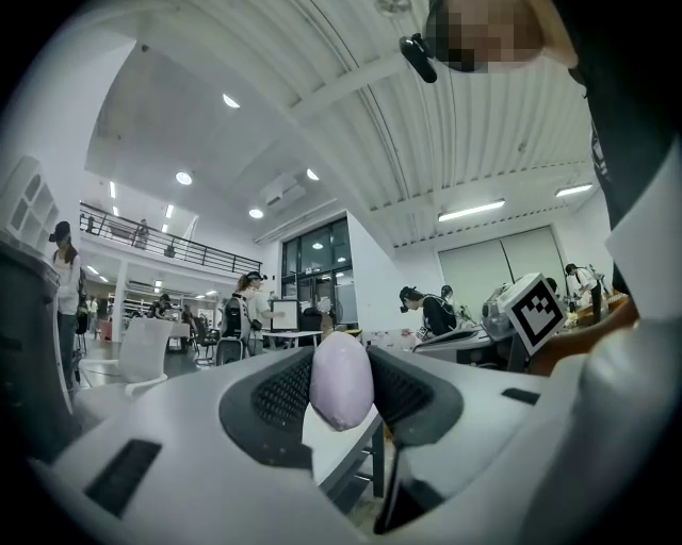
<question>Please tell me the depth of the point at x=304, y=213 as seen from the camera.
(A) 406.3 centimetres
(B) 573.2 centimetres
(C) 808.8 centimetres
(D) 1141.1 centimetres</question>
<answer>B</answer>
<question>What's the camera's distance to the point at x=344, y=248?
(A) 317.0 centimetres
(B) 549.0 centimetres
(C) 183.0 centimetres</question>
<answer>B</answer>
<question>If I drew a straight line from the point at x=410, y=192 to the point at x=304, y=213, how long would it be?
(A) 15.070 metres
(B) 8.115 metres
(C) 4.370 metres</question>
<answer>C</answer>
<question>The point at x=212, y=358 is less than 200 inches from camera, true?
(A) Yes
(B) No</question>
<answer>A</answer>
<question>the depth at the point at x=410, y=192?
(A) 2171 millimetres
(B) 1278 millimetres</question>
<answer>A</answer>
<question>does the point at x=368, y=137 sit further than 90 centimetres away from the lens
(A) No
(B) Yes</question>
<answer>B</answer>
